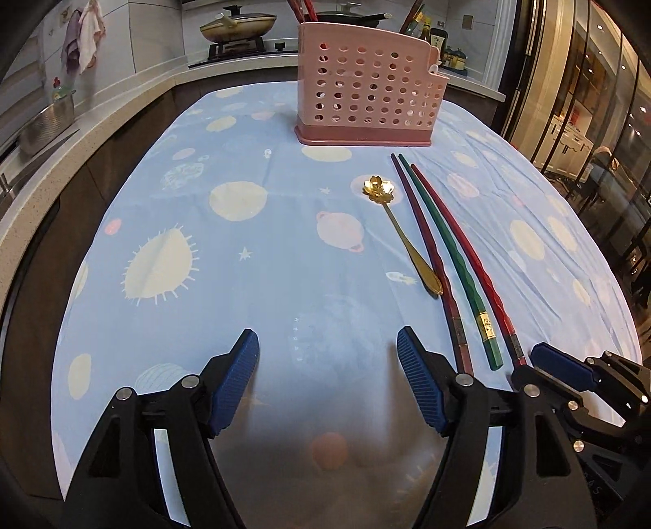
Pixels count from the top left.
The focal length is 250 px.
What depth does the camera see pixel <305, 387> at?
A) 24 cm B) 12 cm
B)
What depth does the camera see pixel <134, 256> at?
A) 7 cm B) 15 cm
B)
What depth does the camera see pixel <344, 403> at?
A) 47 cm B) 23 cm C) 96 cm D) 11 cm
D)
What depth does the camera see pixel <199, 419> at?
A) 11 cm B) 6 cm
B)
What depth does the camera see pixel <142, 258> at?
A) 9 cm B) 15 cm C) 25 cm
B)
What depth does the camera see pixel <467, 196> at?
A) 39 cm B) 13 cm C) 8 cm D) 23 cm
D)
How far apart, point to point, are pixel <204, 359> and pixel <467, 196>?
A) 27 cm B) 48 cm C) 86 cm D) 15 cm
A)
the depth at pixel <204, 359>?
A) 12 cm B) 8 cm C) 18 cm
A)
